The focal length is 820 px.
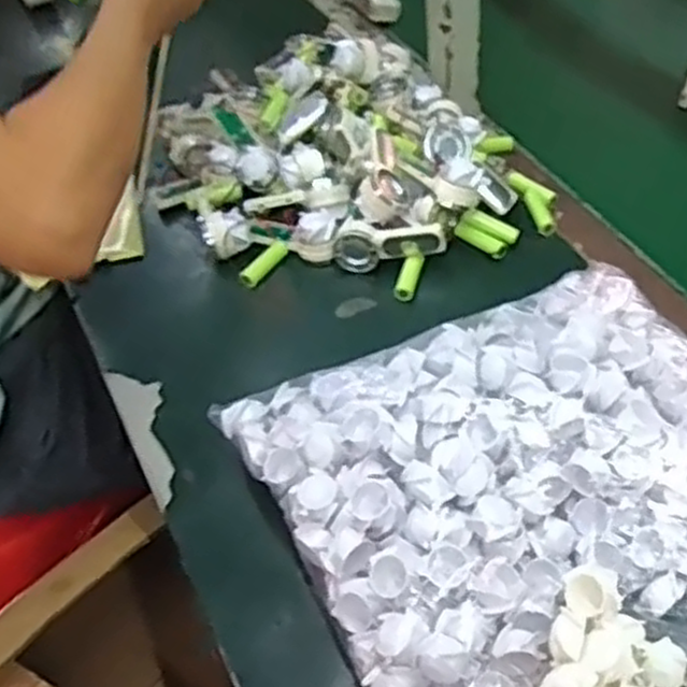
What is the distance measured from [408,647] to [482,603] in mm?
49

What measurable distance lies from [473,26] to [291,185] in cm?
24.4

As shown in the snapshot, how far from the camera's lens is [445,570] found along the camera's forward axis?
0.447 m

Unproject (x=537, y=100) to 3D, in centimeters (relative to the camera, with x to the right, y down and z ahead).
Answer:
(21.5, -25.9, 91.2)

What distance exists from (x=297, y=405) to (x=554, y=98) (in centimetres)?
54.3

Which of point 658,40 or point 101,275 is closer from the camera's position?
point 101,275

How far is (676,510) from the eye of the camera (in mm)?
458

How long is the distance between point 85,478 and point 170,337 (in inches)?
11.03

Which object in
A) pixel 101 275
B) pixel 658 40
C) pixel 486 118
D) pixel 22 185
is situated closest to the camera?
pixel 22 185

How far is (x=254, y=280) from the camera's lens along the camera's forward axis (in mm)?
741

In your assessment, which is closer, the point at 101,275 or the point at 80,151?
the point at 80,151

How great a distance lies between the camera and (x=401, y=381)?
533 millimetres

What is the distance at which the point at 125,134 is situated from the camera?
26.24 inches

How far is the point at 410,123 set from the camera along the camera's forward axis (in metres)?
0.817

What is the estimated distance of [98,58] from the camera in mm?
661

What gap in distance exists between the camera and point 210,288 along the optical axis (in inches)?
30.02

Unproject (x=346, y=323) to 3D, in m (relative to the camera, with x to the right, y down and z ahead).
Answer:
(0.007, -0.013, 0.695)

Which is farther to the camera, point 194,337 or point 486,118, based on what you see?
point 486,118

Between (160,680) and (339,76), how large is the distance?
0.636 metres

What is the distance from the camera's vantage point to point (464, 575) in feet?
1.449

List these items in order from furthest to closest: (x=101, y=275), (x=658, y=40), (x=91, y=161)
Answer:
(x=658, y=40) → (x=101, y=275) → (x=91, y=161)

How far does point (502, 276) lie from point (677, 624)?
0.359 meters

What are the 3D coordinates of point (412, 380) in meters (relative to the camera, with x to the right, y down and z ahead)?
(0.047, 0.026, 0.536)
